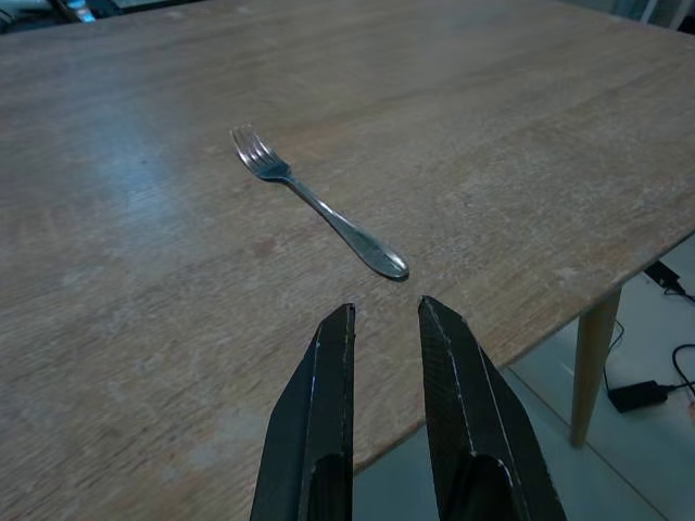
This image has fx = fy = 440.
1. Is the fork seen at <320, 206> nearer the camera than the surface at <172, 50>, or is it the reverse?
The fork seen at <320, 206>, by the look of it.
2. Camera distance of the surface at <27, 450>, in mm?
I'd estimate 150 millimeters.
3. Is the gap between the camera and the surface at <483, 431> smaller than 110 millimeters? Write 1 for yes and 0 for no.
1
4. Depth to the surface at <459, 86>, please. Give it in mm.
362 millimeters or so.
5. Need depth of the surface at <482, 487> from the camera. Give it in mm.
Estimated at 66 millimeters.
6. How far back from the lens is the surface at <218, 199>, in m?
I'd estimate 0.257 meters.
